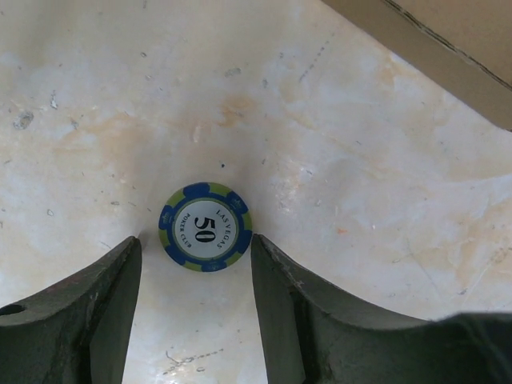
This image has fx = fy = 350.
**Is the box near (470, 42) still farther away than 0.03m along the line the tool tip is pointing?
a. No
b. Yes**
b. Yes

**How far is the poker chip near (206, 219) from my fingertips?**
1.1cm

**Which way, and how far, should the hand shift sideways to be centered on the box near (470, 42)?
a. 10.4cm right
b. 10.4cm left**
a. 10.4cm right

